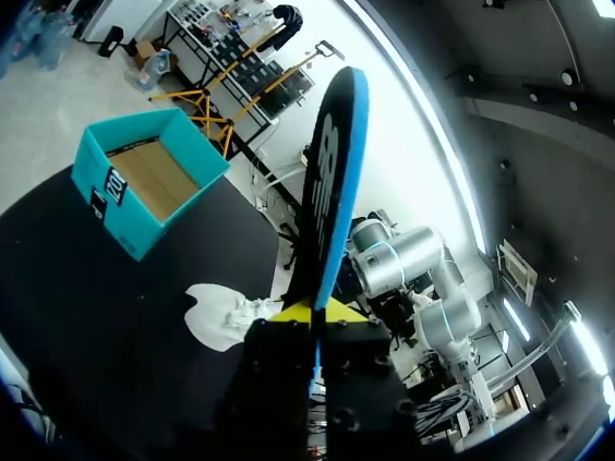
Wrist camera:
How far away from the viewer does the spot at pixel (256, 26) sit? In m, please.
~1.93 m
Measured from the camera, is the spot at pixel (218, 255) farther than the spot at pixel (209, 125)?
no
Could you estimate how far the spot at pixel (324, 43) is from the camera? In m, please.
~1.82 m
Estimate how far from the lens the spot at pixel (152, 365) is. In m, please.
~0.31 m
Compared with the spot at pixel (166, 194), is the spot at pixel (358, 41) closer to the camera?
no
